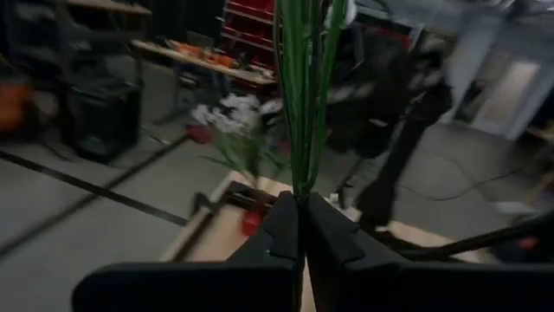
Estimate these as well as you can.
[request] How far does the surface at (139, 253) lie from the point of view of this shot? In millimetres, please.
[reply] 1576 mm
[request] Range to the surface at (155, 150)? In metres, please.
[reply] 2.632 m
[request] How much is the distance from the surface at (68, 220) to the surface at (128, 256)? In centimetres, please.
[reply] 46.5 cm
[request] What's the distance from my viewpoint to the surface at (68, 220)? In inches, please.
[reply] 65.0 in
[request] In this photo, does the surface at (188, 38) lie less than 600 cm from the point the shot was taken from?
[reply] yep
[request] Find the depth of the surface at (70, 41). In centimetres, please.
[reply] 297.0 cm
